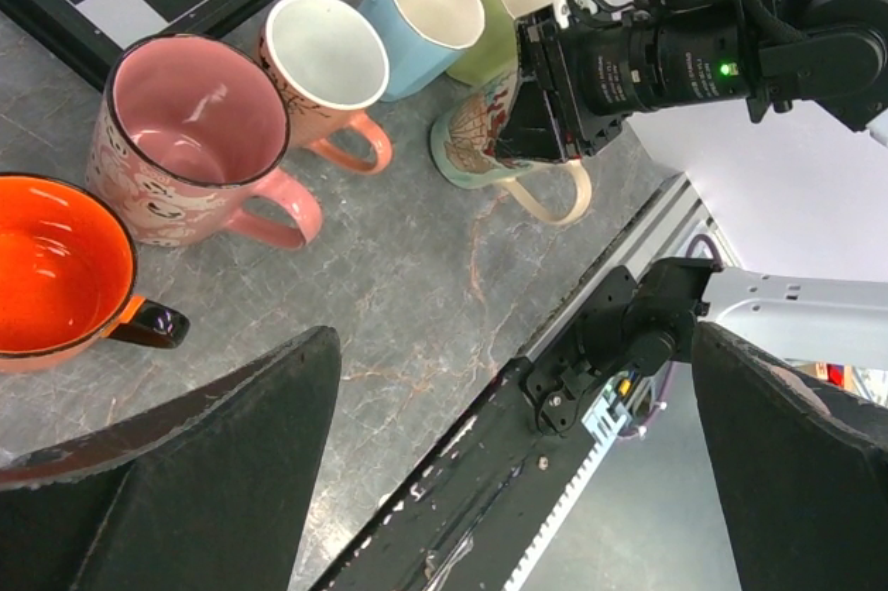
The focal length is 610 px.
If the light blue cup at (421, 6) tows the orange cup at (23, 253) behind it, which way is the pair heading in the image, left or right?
right
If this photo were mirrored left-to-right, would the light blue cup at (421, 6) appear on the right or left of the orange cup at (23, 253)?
left
